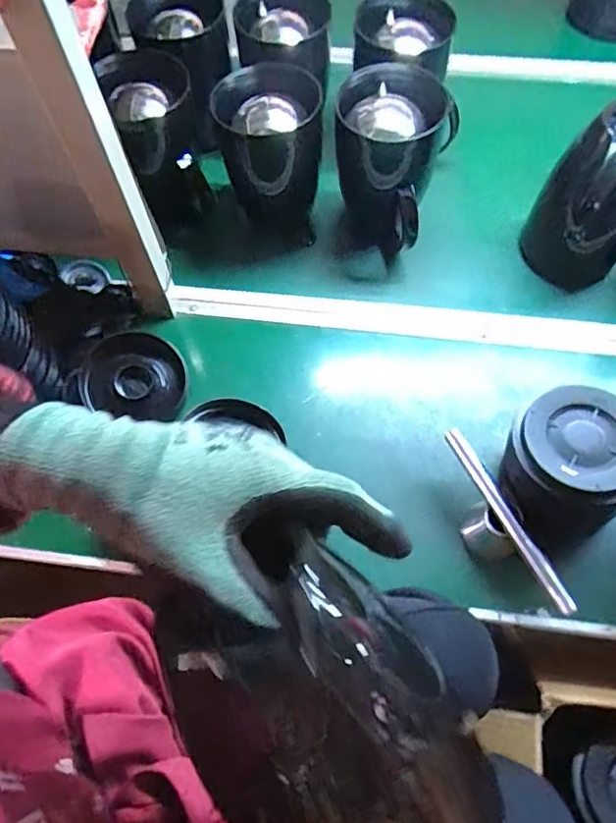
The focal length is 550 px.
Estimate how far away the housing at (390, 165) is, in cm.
68.8
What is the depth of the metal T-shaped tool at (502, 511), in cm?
56.2
